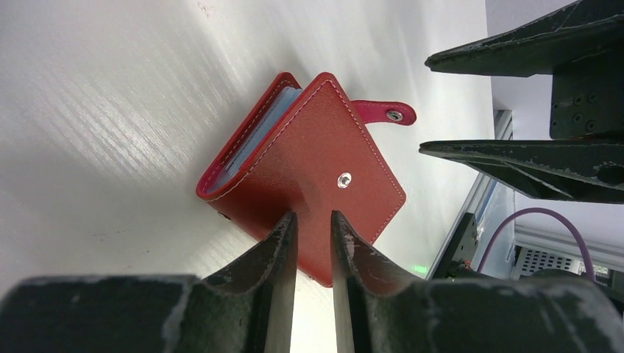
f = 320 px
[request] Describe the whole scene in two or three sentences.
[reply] A reddish-brown, leather-like card holder with stitched edges and an unfastened snap strap lies on a pale, smooth surface. Black gripper fingers reach in from the bottom and the right of the view. Some equipment and a purple cable can be seen beyond the edge of the surface at the lower right.
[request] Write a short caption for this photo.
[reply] Red card holder near black gripper fingers
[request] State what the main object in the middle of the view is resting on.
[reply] It is resting on a pale, smooth tabletop.
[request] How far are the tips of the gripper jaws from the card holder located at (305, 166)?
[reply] around 2.4 cm
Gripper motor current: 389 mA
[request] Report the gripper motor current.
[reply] The gripper motor current is 389 mA.
